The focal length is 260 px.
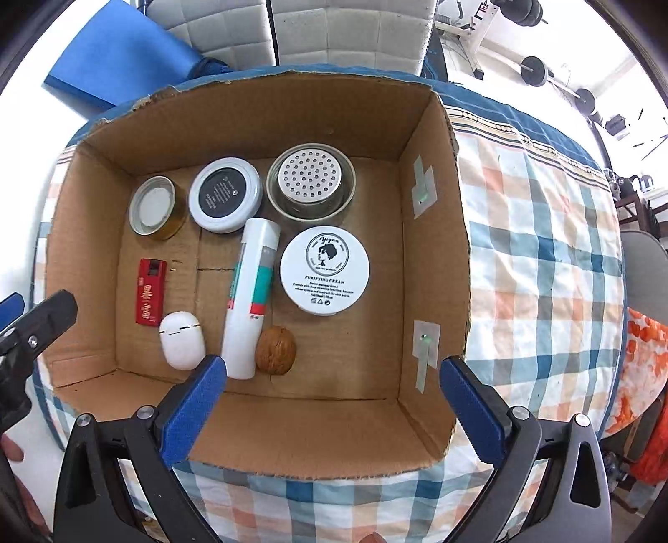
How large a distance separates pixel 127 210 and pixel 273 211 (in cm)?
19.3

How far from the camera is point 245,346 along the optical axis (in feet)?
0.66

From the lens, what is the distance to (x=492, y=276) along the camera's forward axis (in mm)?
231

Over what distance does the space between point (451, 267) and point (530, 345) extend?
0.645ft

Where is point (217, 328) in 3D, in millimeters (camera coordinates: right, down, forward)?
(-107, 42, 226)

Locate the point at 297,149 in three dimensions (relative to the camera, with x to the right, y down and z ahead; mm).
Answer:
(-27, -108, 187)

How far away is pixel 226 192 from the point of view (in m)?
0.21

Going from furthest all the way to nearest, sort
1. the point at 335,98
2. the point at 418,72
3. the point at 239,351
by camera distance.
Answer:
the point at 418,72 → the point at 239,351 → the point at 335,98

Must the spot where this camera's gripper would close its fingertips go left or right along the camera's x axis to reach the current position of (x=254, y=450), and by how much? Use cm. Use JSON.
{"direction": "left", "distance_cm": 4.9}

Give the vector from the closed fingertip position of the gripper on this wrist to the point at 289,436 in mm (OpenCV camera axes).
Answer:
(-30, 68, 24)

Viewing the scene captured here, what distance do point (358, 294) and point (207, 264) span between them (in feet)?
0.49

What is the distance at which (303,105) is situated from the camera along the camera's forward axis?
166mm

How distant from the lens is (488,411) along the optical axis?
66 millimetres

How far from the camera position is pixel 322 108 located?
0.557ft

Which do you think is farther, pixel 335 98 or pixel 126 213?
pixel 126 213

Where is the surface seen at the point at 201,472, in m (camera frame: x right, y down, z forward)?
(-0.150, 0.218, 0.212)

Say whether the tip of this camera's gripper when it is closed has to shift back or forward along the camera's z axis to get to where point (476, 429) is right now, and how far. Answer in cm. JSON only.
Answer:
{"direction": "back", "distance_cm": 6.0}

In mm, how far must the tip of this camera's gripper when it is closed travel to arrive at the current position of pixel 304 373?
107

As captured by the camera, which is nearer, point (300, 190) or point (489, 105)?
point (300, 190)

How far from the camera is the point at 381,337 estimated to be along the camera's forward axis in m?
0.23

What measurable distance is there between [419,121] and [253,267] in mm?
183

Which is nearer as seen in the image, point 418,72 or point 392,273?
point 392,273

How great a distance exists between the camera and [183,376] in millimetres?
219

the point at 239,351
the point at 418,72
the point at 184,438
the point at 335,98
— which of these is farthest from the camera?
the point at 418,72

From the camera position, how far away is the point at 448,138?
0.435 ft

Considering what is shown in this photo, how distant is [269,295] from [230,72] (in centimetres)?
31.8

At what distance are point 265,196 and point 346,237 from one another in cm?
9.6
